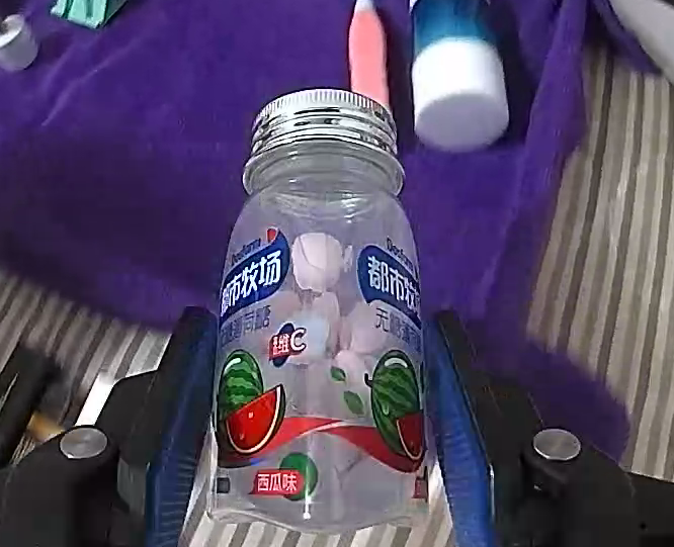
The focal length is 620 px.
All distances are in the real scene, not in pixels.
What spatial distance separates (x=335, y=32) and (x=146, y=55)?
9.3 centimetres

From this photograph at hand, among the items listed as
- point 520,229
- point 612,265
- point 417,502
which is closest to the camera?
point 417,502

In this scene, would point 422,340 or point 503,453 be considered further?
point 422,340

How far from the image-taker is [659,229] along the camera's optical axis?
8.65 inches

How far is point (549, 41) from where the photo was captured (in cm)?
23.8

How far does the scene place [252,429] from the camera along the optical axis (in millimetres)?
96

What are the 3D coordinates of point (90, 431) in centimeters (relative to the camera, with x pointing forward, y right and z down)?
(8.1, -3.4, 2.3)

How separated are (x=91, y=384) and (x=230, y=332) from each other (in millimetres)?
134

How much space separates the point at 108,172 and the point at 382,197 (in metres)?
0.175

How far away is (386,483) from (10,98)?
278 millimetres

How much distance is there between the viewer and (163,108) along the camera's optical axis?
0.857ft

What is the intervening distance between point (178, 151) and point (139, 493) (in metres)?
0.198

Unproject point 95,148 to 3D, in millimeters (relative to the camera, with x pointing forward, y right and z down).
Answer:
(255, -106, -53)

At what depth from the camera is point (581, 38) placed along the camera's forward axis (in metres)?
0.221

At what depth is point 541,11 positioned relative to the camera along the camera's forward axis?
0.242 metres

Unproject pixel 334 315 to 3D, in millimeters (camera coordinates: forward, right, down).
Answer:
(99, 0, 7)

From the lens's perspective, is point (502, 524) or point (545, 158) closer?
point (502, 524)

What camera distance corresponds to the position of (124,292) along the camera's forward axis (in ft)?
0.628

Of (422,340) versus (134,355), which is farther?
(134,355)

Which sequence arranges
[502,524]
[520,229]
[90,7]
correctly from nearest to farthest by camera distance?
1. [502,524]
2. [520,229]
3. [90,7]

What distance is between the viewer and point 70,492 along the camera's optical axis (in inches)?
2.70

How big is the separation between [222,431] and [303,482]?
1.8 centimetres

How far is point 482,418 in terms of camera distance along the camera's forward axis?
0.279 ft
